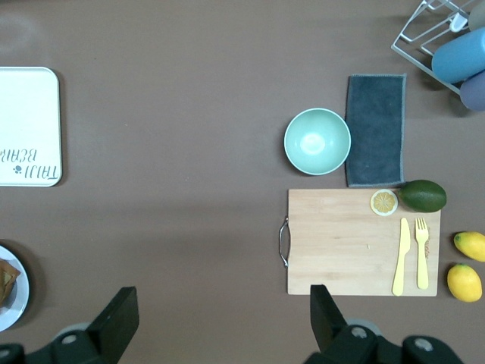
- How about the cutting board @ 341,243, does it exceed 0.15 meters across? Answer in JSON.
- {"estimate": true}
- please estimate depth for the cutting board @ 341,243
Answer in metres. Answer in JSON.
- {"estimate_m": 0.64}
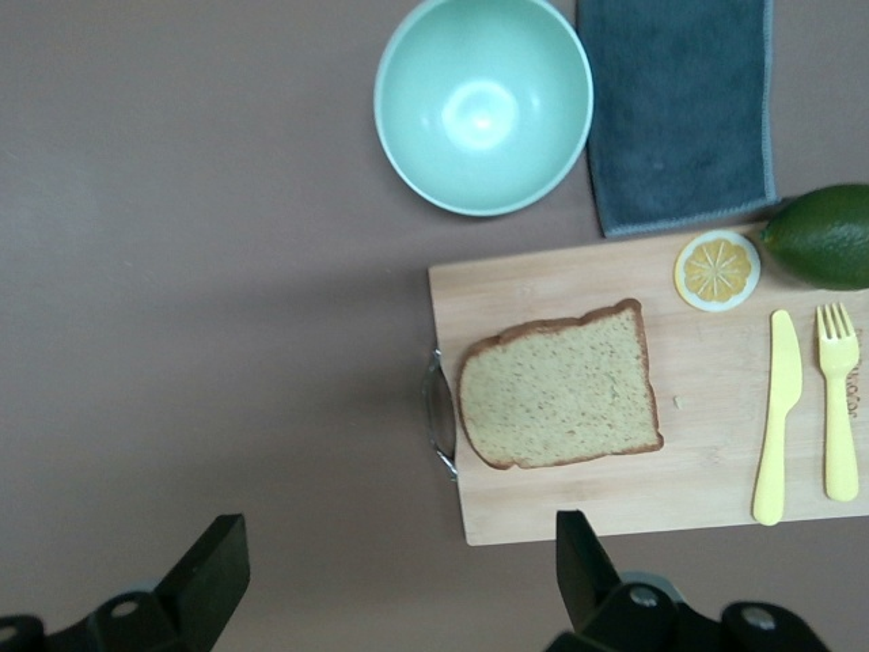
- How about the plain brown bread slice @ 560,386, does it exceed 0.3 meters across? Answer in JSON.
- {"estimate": false}
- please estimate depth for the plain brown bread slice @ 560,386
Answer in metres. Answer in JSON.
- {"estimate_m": 0.39}
